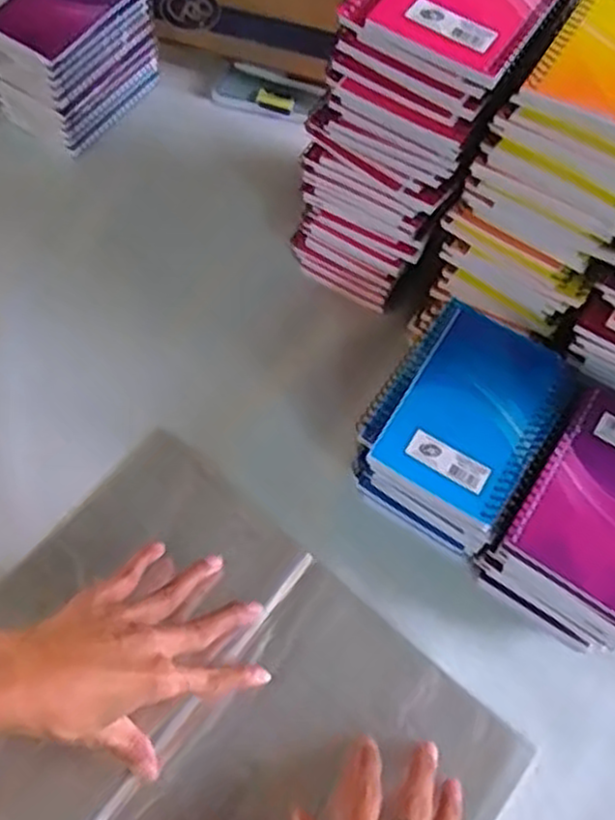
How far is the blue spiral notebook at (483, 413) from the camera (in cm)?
49.8
